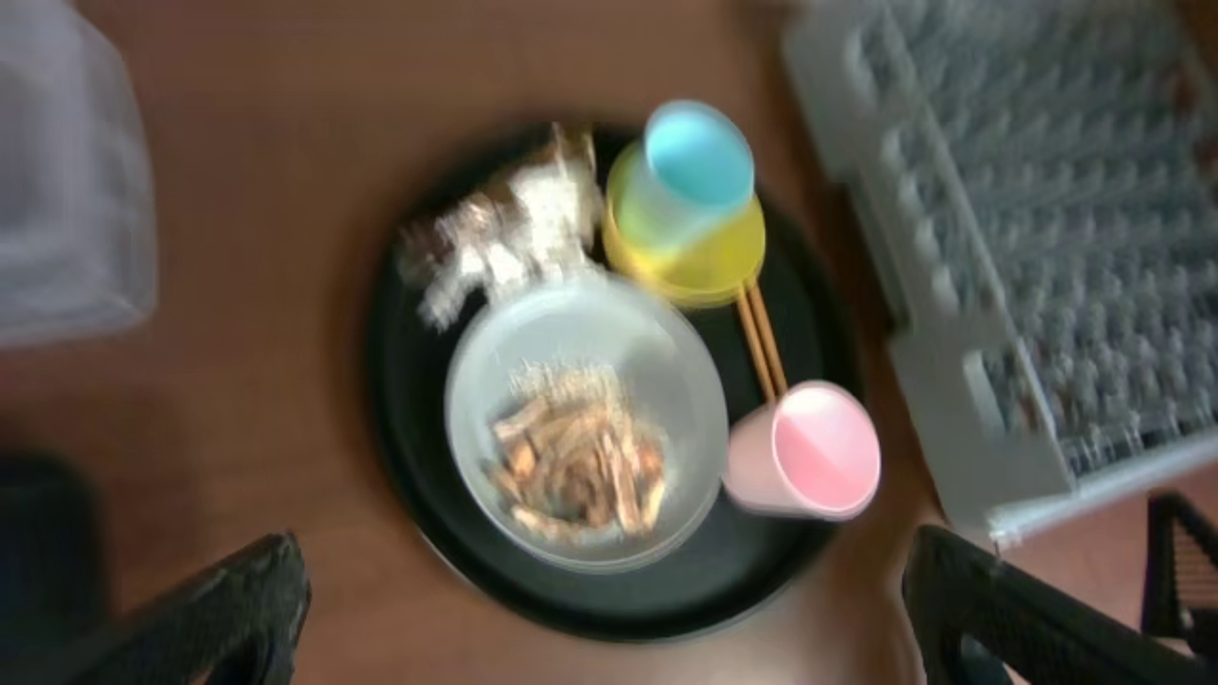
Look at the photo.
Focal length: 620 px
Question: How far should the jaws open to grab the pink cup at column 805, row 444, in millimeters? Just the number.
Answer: 90

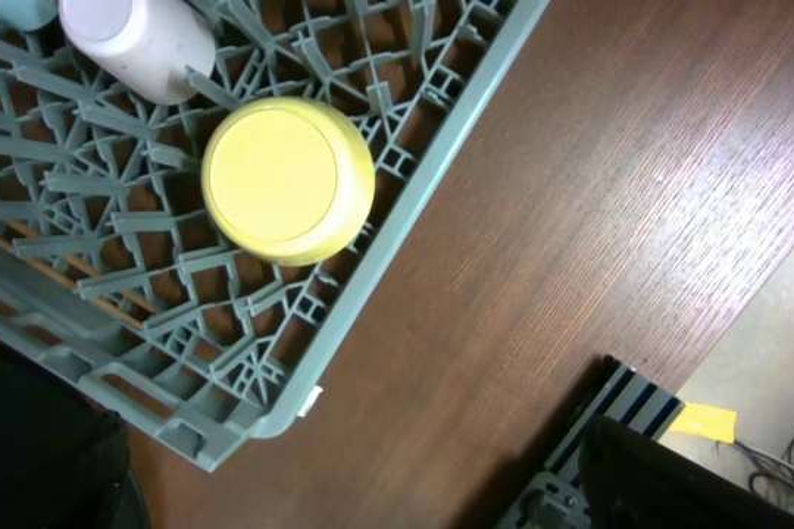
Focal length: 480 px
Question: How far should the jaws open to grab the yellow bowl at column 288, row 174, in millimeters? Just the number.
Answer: 110

